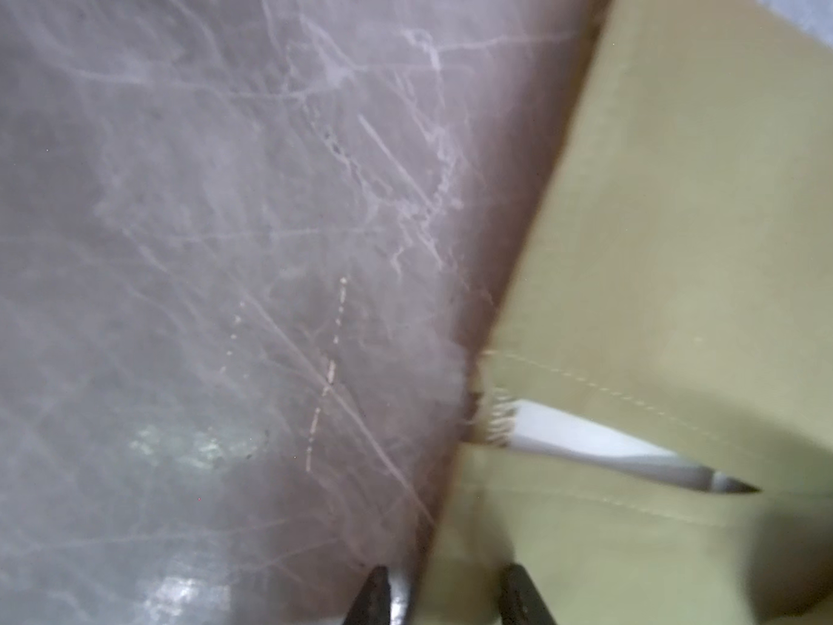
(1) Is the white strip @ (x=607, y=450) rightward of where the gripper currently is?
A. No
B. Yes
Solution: B
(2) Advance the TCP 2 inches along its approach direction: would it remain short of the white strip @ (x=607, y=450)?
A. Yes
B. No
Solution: B
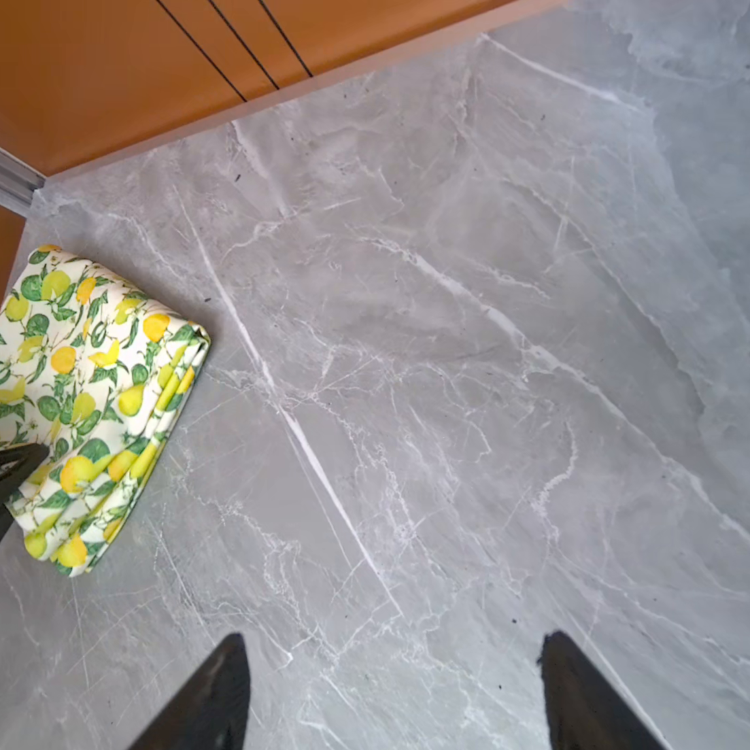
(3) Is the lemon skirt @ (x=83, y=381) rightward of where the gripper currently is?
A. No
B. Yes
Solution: A
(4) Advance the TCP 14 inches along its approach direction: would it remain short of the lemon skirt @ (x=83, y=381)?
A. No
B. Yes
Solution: A
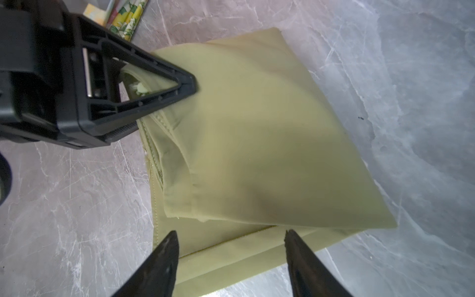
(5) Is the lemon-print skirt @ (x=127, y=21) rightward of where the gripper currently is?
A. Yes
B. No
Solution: B
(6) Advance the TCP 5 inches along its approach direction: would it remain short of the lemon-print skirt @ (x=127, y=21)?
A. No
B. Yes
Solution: B
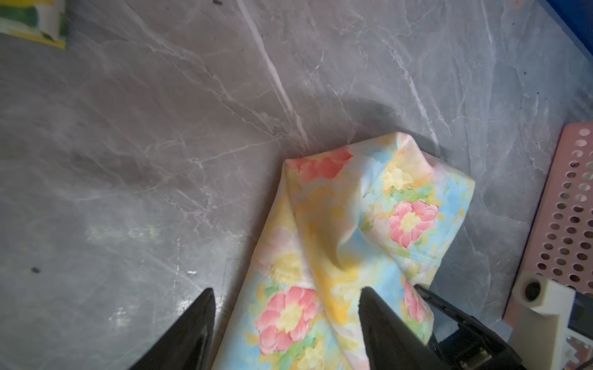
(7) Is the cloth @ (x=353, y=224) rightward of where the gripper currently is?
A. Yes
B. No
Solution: A
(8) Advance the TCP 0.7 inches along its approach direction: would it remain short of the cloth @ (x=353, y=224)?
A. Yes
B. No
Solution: A
